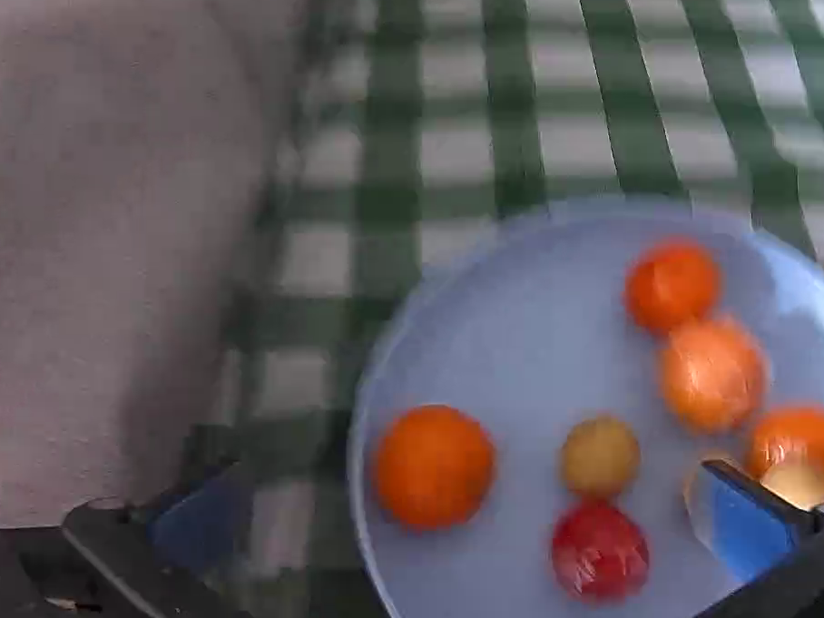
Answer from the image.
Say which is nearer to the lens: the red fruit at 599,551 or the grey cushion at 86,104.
grey cushion
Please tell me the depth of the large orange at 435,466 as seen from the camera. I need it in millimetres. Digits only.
190
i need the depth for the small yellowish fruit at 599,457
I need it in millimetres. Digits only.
203
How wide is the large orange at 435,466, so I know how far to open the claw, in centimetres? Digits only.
3.6
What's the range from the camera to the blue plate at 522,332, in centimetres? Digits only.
23.8
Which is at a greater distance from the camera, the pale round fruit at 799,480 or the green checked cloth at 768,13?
green checked cloth
